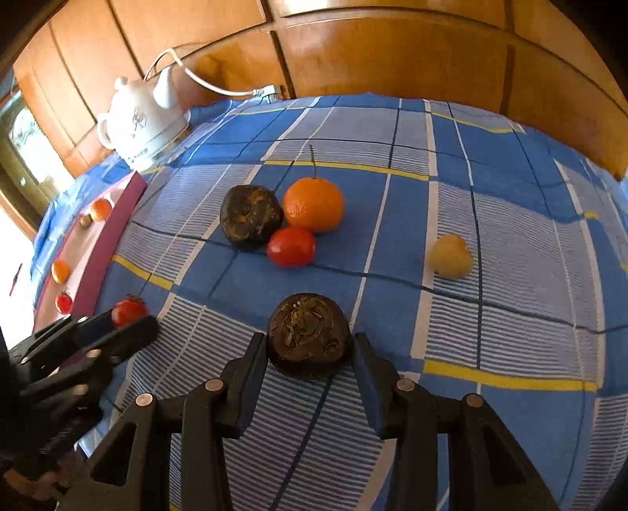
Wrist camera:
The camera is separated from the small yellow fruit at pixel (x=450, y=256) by 4.8 in.
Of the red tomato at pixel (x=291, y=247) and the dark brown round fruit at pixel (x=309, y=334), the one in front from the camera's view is the dark brown round fruit.
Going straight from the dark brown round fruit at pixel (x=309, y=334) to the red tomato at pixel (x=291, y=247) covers 2.3 in.
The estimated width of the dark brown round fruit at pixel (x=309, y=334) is 1.6 in.
